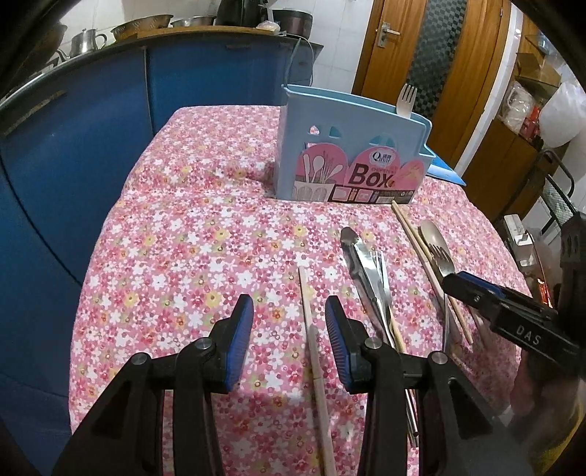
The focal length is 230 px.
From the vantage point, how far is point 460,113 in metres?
0.952

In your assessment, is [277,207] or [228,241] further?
[277,207]

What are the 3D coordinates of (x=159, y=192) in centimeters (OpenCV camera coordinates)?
(-16.2, -6.3, 23.5)

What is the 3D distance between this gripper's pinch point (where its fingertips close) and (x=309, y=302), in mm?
36

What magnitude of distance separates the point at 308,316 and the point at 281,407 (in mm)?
68

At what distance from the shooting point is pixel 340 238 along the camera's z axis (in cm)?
20.8

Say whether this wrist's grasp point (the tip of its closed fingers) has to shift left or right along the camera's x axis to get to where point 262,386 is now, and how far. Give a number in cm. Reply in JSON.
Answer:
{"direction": "left", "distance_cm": 1.9}

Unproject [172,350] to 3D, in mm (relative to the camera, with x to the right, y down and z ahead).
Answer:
(-80, 71, 124)

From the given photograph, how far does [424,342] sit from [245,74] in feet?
3.023

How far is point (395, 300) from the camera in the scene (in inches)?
6.81

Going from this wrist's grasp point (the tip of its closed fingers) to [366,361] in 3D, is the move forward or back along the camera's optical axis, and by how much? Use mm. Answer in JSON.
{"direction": "back", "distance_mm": 60}

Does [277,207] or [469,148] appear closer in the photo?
[277,207]

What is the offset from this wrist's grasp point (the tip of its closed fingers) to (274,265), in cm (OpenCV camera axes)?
(-1.4, -1.8, 4.8)

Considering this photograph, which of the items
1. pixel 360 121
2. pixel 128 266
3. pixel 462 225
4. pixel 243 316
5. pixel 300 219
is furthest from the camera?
pixel 462 225

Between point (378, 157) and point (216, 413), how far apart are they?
25.2 centimetres

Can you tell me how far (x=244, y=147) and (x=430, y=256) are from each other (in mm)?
278

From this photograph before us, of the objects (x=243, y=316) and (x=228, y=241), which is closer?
(x=243, y=316)

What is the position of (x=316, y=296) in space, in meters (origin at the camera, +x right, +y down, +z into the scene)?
(0.018, 0.039, 0.167)

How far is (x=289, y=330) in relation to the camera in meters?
0.147

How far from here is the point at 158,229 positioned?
185mm

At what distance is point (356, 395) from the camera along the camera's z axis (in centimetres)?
12.1

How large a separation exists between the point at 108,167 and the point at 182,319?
18.52 inches

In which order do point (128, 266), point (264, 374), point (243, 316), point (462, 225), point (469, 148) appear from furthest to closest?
point (469, 148), point (462, 225), point (128, 266), point (264, 374), point (243, 316)

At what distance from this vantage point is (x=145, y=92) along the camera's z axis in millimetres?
353

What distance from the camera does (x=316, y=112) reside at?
169mm

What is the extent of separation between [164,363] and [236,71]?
0.859 meters

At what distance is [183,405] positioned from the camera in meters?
0.047
